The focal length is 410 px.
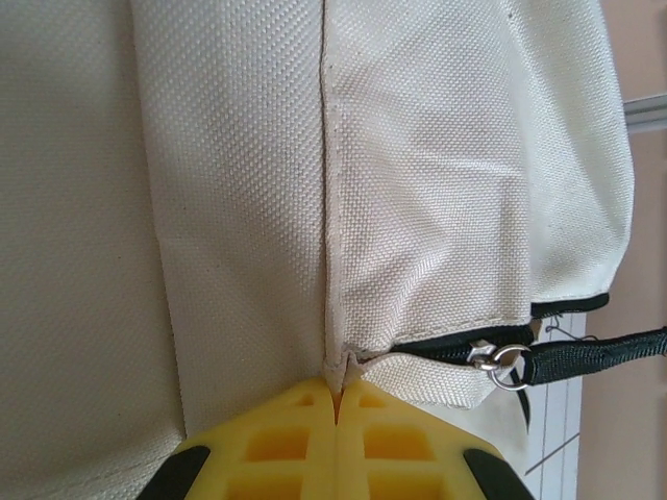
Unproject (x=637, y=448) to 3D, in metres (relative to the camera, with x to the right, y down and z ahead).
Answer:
(0.460, 0.295, 0.615)

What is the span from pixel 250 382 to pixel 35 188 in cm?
5.7

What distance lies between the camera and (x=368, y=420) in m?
0.073

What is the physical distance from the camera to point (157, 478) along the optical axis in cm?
5.7

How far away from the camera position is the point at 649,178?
0.664 meters

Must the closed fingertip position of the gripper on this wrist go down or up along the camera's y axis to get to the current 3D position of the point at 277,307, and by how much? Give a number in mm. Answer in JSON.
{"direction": "up", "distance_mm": 22}

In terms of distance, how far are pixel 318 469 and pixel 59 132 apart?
0.073 metres

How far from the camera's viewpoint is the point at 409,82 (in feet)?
0.338

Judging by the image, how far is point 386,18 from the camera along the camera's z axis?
0.317 ft

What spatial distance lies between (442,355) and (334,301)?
43 millimetres

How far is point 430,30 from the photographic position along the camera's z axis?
105mm

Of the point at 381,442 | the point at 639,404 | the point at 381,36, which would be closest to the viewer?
the point at 381,442

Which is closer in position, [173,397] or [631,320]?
[173,397]

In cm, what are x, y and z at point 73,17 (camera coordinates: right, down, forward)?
(-4.7, -4.3, 7.4)

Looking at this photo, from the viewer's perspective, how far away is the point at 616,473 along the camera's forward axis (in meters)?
0.624

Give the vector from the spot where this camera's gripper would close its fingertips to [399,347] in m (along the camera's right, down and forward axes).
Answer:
(0.016, -0.010, 0.012)

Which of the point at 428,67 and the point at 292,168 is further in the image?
the point at 428,67

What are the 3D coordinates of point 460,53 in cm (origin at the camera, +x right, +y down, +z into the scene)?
(3.4, -5.3, 11.0)

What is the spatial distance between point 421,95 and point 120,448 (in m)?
0.107

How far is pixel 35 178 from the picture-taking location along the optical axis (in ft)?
0.240

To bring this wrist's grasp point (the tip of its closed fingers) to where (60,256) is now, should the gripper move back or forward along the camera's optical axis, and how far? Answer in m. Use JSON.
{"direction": "back", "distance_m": 0.018}

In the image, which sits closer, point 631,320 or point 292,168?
point 292,168

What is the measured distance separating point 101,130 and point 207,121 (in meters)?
0.021

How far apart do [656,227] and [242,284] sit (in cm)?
77.6

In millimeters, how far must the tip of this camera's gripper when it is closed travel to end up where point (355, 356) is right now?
11

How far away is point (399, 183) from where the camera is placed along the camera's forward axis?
102mm

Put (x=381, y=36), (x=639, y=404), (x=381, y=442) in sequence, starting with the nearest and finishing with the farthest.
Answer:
(x=381, y=442), (x=381, y=36), (x=639, y=404)
